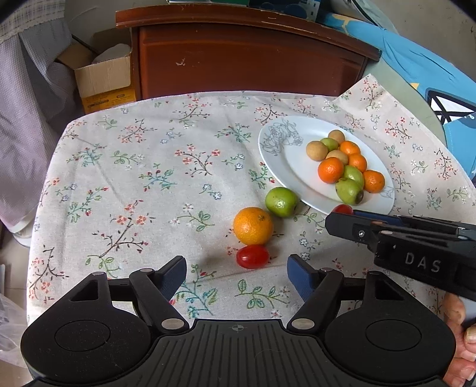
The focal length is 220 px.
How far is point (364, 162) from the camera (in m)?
0.259
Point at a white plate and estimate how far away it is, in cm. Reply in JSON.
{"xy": [283, 139], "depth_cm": 29.2}
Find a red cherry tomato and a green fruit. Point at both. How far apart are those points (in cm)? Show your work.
Red cherry tomato: pixel (250, 257), depth ~ 17.6 cm
Green fruit: pixel (281, 202), depth ~ 20.5 cm
Gap in the image plane ~ 5.4 cm
Depth gap = 20.5 - 17.6 = 2.9 cm
Total distance = sqrt(gap in the image plane**2 + depth gap**2) = sqrt(5.4**2 + 2.9**2) = 6.1 cm
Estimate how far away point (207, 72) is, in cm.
31.1
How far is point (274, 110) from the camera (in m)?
0.339
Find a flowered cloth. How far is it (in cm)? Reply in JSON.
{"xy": [149, 182], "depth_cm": 22.6}
